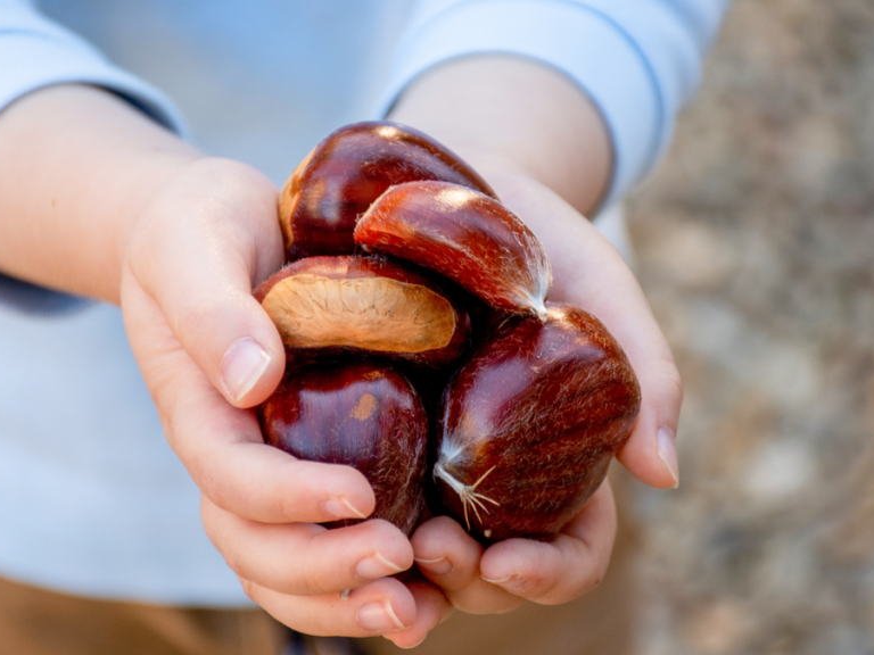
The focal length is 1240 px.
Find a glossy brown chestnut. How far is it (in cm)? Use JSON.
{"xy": [534, 425], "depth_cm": 17.3}
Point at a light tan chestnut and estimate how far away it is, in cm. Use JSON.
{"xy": [364, 312], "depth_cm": 17.4}
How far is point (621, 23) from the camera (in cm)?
25.2
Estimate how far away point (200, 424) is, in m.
0.17
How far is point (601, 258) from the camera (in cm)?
20.0
